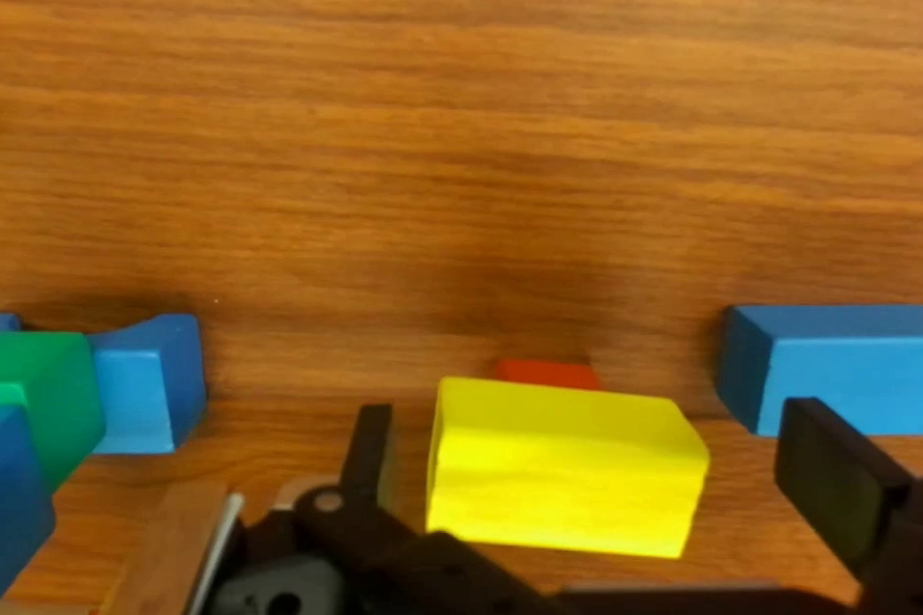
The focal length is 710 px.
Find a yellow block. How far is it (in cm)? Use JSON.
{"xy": [566, 473], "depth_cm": 15.5}
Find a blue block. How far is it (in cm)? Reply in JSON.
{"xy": [885, 372], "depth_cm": 17.7}
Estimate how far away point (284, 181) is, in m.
0.189
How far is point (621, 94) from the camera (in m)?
0.183
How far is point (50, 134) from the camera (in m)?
0.183
